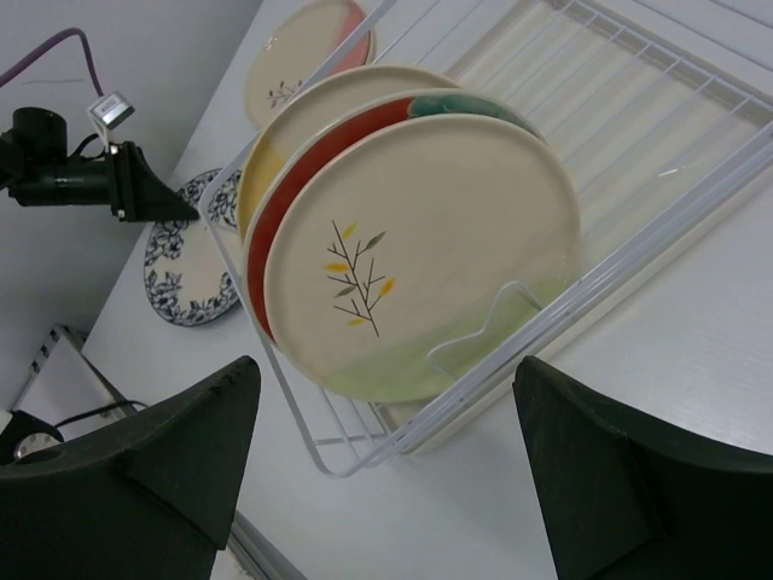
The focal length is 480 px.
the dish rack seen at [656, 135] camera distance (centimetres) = 37.5
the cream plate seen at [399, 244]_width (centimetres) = 19.9
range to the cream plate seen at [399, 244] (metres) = 0.282
